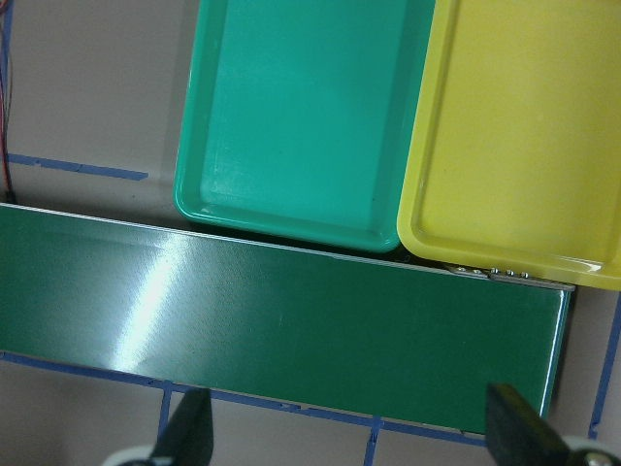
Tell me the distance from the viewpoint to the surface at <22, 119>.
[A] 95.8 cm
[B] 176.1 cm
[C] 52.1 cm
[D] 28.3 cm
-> [C]
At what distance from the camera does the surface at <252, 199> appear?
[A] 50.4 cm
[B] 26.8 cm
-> [A]
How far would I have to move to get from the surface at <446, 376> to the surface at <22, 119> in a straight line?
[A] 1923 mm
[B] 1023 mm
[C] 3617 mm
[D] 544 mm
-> [D]
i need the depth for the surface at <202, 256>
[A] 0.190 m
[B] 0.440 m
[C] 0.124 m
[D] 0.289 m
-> [B]
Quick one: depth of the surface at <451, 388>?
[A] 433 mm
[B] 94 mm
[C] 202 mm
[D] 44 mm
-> [A]
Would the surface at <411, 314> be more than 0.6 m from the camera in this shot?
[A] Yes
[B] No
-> [B]
